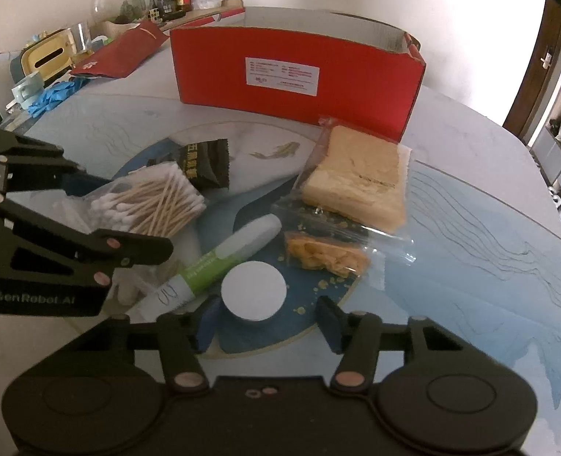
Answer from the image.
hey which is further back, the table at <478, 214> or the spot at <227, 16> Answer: spot at <227, 16>
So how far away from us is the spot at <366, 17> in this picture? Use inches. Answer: 32.2
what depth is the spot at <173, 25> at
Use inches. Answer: 25.8
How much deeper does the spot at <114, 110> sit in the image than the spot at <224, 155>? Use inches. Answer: 4.2
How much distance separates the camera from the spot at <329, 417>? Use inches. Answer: 1.7
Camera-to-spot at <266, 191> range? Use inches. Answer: 8.8
